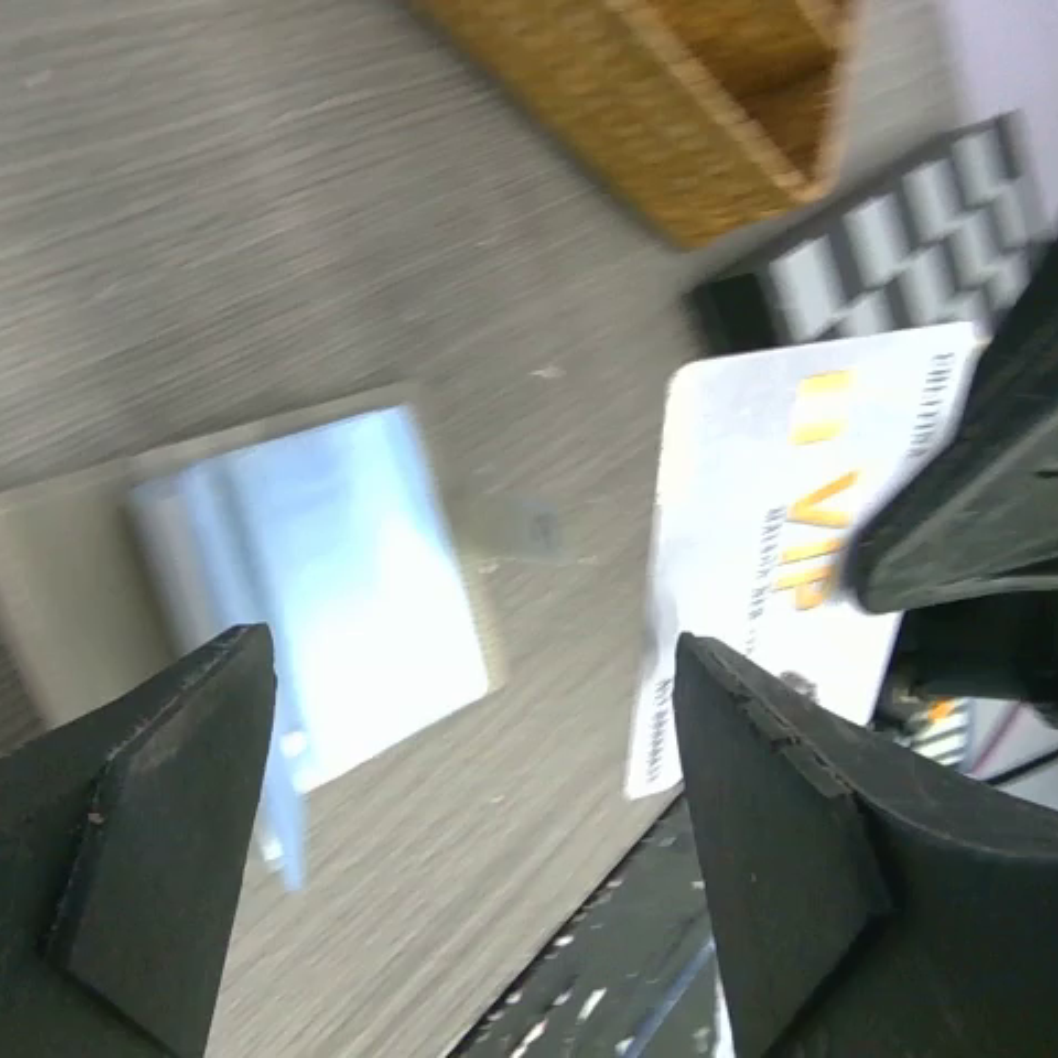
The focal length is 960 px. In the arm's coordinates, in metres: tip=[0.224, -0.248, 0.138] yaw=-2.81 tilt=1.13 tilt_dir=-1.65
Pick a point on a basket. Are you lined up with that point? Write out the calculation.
Basket: at (684, 89)
Spot straight below the gripper: (152, 641)
Offset right in the picture: about 0.146 m
Offset up in the picture: about 0.181 m
Picture right, in the arm's axes = (cos(yaw), sin(yaw)) = (cos(-2.81), sin(-2.81)) = (-0.946, -0.326)
Picture up, in the arm's axes = (-sin(yaw), cos(yaw)) = (0.326, -0.946)
Move = offset right * picture right + offset up * picture up = 0.146 * (-0.946, -0.326) + 0.181 * (0.326, -0.946) = (-0.079, -0.219) m
Target = tip + move = (0.224, -0.248) + (-0.079, -0.219) = (0.145, -0.467) m
Distance to move = sqrt((-0.079)^2 + (-0.219)^2) = 0.233 m
Lined up (within 0.02 m)? 0.233 >= 0.02, so no
